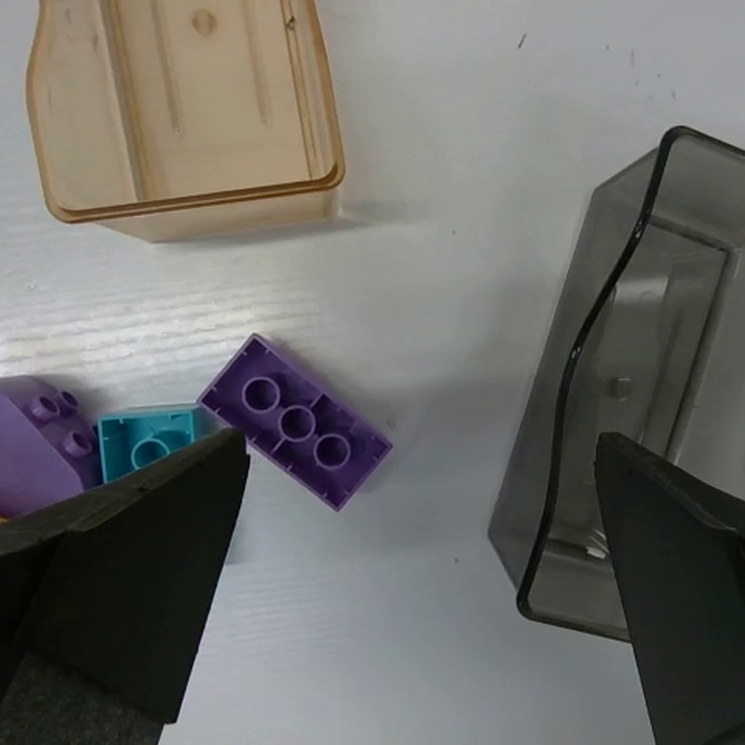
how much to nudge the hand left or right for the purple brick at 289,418 Left 5 cm
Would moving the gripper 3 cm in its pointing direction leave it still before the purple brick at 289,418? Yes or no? Yes
